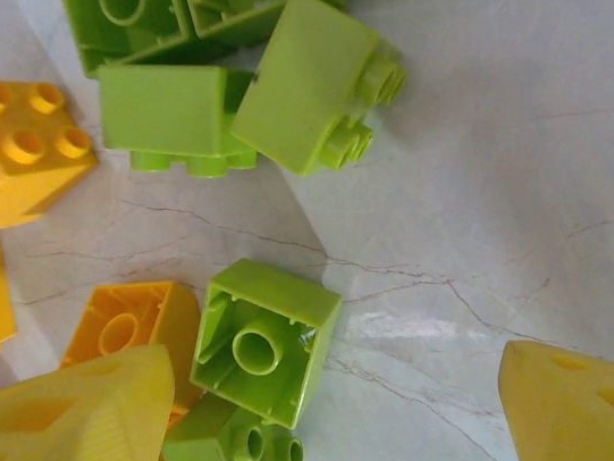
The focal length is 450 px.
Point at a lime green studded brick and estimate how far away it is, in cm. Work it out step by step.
Position in the image: (326, 70)
Endpoints: (281, 163), (356, 21)
Size in the image = √((356 − 281)² + (163 − 21)²) = 161 px
Real size ≈ 3.1 cm
Distance = focal length × real size / size in the image = 450 × 3.1 / 161 = 8.7 cm
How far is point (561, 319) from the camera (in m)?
0.111
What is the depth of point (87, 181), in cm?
14.8
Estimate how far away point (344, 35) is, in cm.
8.3
